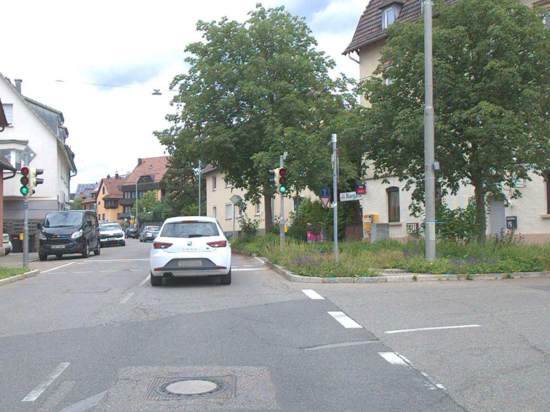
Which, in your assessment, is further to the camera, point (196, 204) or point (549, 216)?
point (196, 204)

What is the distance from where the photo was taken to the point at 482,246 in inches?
708

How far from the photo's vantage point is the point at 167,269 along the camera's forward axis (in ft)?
43.2

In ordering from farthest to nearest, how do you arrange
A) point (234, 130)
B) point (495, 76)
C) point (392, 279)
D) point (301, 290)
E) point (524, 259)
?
point (234, 130)
point (495, 76)
point (524, 259)
point (392, 279)
point (301, 290)

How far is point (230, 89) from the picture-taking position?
29.6m

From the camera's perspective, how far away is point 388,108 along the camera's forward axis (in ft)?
70.1

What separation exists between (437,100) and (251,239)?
11648 mm

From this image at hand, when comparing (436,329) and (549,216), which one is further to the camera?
(549,216)

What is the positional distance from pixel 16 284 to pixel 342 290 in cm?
762

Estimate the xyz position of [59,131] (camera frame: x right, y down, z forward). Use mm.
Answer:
(-15249, -5008, 46478)

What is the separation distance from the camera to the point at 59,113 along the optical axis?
44.0 meters

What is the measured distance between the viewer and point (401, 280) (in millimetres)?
14761

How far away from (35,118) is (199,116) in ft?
53.0

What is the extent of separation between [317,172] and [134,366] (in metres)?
20.9

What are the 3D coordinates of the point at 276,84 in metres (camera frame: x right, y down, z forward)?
(0.08, -4.94, 28.35)

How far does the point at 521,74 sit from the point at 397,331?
46.6 ft

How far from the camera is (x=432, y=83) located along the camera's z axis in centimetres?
2087

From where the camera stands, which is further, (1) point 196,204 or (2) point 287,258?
(1) point 196,204

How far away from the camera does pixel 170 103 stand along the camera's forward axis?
31.8 m

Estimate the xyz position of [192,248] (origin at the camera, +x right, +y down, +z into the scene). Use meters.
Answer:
(-1.65, 0.81, 13.15)

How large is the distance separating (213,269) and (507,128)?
928 centimetres

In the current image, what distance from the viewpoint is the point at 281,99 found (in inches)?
1112

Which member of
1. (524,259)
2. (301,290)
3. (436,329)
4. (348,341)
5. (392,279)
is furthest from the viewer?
(524,259)
